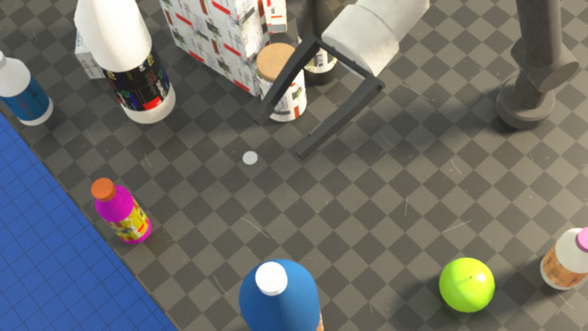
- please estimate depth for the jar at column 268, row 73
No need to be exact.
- The jar at column 268, row 73 sits about 102 cm away.
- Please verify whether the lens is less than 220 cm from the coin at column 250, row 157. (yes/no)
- Yes
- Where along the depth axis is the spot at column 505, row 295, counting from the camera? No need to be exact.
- Somewhere near 98 cm.
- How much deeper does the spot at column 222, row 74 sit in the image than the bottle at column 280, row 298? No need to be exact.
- Around 46 cm, I think.
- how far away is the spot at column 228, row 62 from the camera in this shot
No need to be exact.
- Estimated at 111 cm.
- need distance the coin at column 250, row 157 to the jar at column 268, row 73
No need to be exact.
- I'd say 15 cm.
